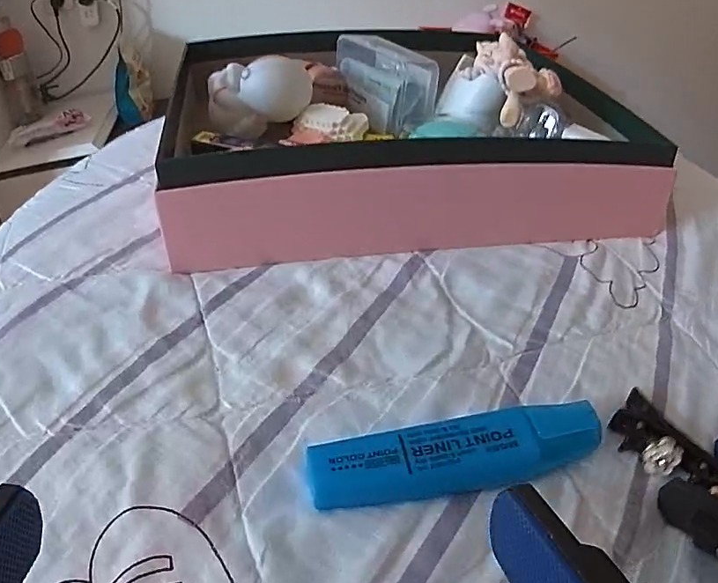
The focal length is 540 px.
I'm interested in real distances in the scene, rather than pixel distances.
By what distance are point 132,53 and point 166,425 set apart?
1.232m

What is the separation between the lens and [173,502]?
15.0cm

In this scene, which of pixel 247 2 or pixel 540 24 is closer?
pixel 247 2

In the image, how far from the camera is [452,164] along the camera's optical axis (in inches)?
9.50

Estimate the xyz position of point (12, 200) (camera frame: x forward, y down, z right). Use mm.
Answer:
(1017, -220, -757)

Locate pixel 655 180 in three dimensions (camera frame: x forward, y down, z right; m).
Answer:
(0.268, -0.063, 0.169)

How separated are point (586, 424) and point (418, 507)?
64 mm

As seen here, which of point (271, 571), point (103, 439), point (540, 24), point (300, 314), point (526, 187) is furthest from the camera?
point (540, 24)

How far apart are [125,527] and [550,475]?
13.8cm

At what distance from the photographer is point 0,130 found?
3.434ft

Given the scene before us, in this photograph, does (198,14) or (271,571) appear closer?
(271,571)

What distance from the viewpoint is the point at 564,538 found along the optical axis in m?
0.088

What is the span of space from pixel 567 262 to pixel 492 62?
0.440ft

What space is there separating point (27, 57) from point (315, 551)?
1.468 meters

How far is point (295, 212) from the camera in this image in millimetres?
239

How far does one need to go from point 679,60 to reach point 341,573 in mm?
2027

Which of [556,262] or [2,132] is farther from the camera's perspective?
[2,132]

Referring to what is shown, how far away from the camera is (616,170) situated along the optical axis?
0.259 meters

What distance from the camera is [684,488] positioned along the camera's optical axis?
15.2cm

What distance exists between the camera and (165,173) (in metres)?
0.217

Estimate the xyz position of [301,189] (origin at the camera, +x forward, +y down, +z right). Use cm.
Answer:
(23.2, -4.4, -2.4)

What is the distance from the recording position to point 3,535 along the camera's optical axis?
7.7 centimetres

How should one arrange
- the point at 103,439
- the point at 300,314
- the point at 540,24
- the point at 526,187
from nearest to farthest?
1. the point at 103,439
2. the point at 300,314
3. the point at 526,187
4. the point at 540,24
